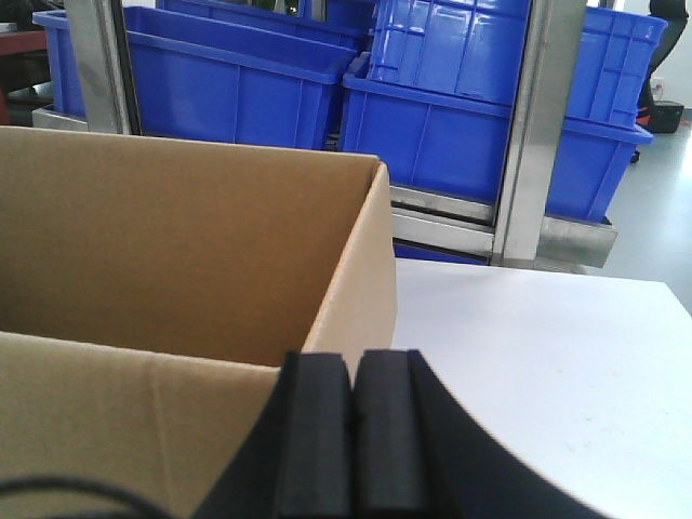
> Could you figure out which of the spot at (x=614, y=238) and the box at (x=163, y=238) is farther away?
Of the spot at (x=614, y=238) and the box at (x=163, y=238), the one sitting further away is the spot at (x=614, y=238).
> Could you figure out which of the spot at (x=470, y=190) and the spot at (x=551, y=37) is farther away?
Of the spot at (x=470, y=190) and the spot at (x=551, y=37), the one sitting further away is the spot at (x=470, y=190).
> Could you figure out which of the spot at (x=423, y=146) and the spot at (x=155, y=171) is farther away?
Of the spot at (x=423, y=146) and the spot at (x=155, y=171), the one sitting further away is the spot at (x=423, y=146).
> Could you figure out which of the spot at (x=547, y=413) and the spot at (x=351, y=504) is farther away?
Of the spot at (x=547, y=413) and the spot at (x=351, y=504), the one sitting further away is the spot at (x=547, y=413).
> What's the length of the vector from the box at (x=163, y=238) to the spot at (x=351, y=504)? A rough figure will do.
As the crow flies, the box at (x=163, y=238) to the spot at (x=351, y=504) is 18 inches.
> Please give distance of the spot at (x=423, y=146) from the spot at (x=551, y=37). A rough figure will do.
The spot at (x=423, y=146) and the spot at (x=551, y=37) sit about 10 inches from each other.
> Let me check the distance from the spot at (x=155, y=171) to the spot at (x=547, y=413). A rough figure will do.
Measured point to point, the spot at (x=155, y=171) and the spot at (x=547, y=413) are 17 inches apart.
